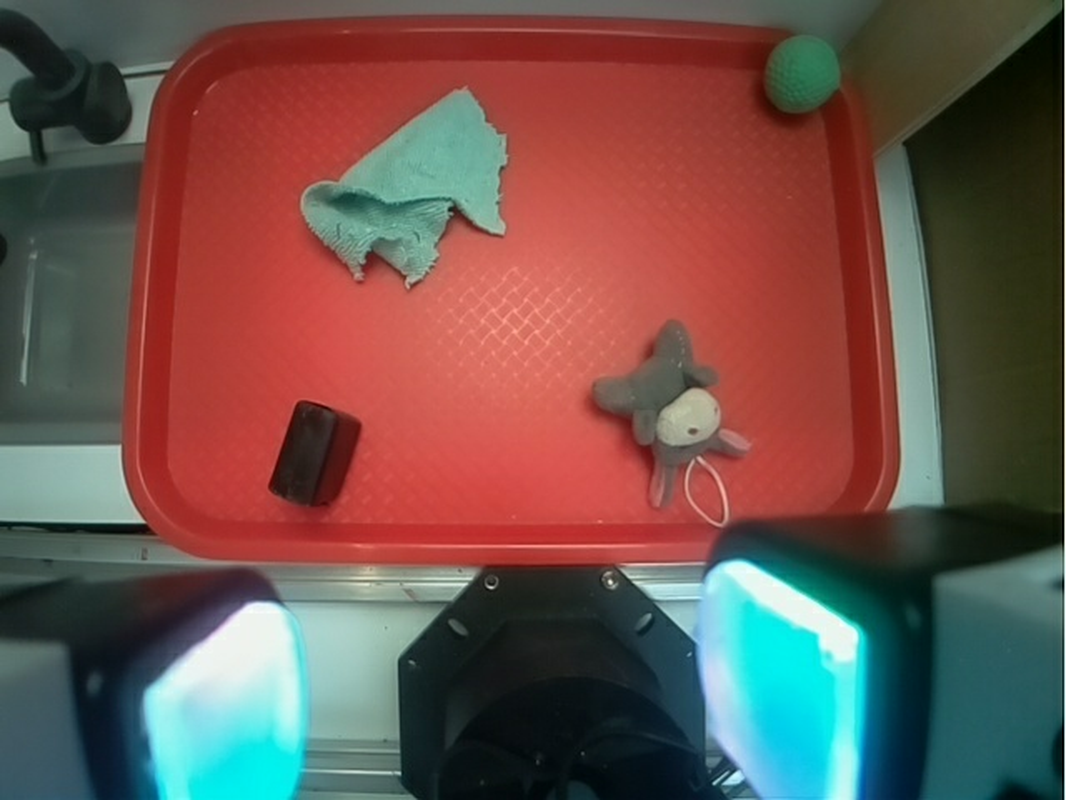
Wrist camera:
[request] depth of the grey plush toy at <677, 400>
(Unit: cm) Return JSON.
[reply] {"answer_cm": 28.2}
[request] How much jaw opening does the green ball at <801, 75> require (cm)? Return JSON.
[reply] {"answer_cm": 4.5}
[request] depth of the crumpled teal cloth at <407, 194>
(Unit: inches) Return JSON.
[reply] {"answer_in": 12.7}
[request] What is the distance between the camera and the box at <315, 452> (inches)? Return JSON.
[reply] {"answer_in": 10.6}
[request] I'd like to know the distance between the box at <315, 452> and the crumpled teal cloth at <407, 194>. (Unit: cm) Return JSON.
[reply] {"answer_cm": 16.1}
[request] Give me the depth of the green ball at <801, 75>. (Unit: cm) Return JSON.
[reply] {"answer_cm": 30.8}
